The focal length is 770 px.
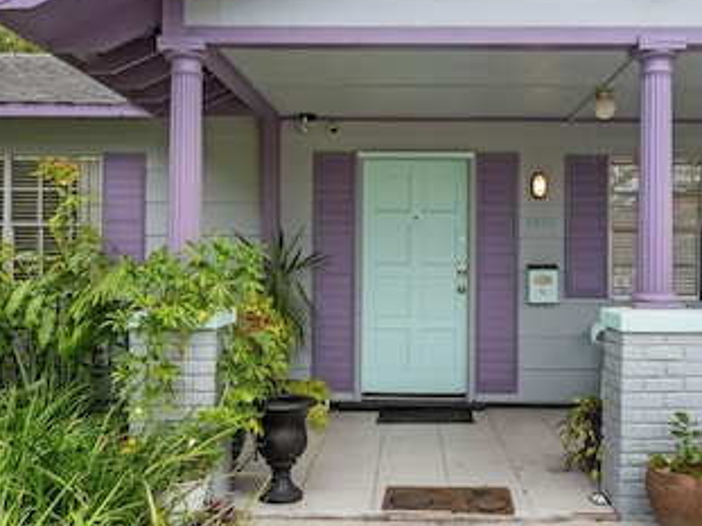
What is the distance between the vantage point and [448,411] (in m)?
6.04

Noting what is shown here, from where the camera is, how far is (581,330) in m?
6.22

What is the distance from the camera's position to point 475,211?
6.28 metres

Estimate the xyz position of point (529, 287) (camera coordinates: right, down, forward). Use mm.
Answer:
(1462, 202, 6198)

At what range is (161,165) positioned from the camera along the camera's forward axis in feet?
21.1

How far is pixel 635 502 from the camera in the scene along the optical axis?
12.2ft

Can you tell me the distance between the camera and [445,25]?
158 inches

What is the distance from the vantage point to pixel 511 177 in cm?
627

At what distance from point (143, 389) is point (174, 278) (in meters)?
0.55

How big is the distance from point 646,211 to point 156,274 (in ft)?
8.18

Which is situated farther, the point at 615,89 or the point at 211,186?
the point at 211,186

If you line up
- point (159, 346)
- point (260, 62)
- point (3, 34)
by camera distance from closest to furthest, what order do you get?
1. point (159, 346)
2. point (260, 62)
3. point (3, 34)

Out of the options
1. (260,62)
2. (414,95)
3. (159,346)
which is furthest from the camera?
(414,95)

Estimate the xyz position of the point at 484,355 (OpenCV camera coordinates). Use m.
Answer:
(1.10, 0.76, 6.27)

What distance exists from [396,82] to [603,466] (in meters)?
2.77

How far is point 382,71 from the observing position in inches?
192

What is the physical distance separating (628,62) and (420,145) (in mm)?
2173

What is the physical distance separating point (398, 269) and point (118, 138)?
249 cm

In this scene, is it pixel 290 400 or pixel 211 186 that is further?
pixel 211 186

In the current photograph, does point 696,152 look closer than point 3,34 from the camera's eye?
Yes

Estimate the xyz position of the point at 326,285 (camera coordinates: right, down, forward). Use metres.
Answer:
(-0.19, 0.19, 6.41)

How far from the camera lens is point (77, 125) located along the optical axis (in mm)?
6440

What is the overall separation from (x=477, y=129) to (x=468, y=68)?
5.10ft
